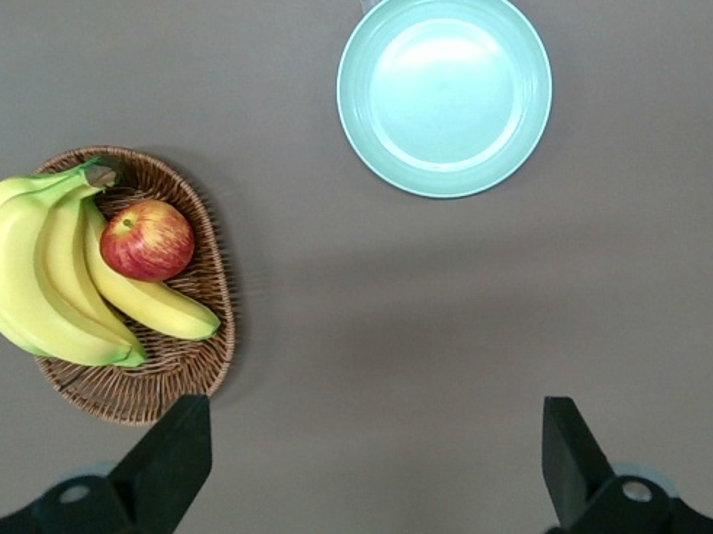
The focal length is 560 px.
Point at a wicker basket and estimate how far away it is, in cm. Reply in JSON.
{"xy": [116, 393], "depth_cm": 56.2}
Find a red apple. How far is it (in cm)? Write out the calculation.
Pixel: (145, 241)
Edges: (109, 220), (189, 260)
Apparent span = √((189 − 109)² + (260 − 220)²) = 89 px
Physical span ≈ 7.7 cm
Depth = focal length × physical span / apparent span = 560 × 7.7 / 89 = 48.4 cm
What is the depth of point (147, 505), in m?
0.115
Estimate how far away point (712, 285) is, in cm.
55.9
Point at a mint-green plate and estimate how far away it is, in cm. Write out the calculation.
Pixel: (443, 70)
Edges: (337, 89), (551, 89)
Apparent span = 551 − 337 = 214 px
Physical span ≈ 19.5 cm
Depth = focal length × physical span / apparent span = 560 × 19.5 / 214 = 51.0 cm
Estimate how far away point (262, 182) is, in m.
0.553
